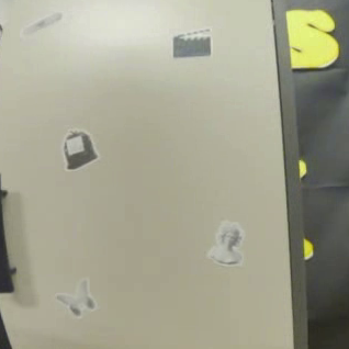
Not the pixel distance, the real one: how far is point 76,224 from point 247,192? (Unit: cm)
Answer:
20.1 centimetres
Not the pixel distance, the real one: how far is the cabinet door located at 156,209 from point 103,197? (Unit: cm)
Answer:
6.3 centimetres
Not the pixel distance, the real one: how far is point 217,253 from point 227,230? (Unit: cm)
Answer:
3.1 centimetres
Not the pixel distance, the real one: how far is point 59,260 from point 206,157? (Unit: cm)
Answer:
21.9 centimetres
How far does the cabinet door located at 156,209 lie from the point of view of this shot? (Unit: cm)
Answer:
38.9 centimetres
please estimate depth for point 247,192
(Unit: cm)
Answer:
38.3 centimetres
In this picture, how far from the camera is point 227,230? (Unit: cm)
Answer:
38.1 centimetres
